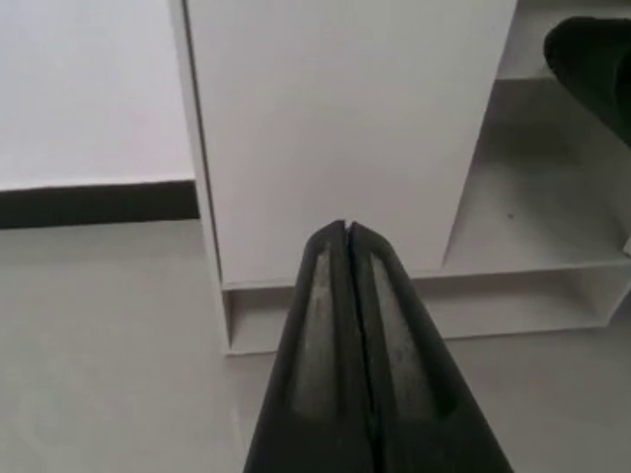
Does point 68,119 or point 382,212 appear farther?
point 68,119

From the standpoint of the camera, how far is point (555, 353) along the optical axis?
2.297 feet

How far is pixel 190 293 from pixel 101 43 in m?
0.31

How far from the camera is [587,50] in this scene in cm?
39.5

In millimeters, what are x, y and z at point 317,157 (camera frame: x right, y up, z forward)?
(0, 64, 469)

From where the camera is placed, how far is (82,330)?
669 millimetres

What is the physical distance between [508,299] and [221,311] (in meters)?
0.37

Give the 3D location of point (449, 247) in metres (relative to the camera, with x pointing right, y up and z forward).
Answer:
(0.143, -0.013, 0.622)

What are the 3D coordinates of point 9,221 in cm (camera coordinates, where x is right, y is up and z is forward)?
(-40.9, 2.0, 74.7)

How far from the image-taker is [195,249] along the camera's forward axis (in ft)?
2.48

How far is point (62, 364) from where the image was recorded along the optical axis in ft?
2.10

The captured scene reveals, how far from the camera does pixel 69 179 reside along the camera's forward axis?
72.9 cm

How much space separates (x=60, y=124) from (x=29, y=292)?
21.2cm

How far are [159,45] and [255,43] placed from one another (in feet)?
0.93

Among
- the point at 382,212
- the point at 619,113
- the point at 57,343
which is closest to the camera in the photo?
the point at 619,113

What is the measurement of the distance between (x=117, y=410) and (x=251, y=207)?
292 millimetres

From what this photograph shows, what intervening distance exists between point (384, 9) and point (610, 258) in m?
0.40

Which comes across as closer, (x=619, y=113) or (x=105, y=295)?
(x=619, y=113)

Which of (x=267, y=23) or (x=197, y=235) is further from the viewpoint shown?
(x=197, y=235)

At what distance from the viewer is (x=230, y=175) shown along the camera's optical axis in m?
0.47

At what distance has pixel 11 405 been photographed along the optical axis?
0.60 m

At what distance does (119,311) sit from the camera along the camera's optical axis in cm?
68.8

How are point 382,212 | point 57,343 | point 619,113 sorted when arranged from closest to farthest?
point 619,113 < point 382,212 < point 57,343
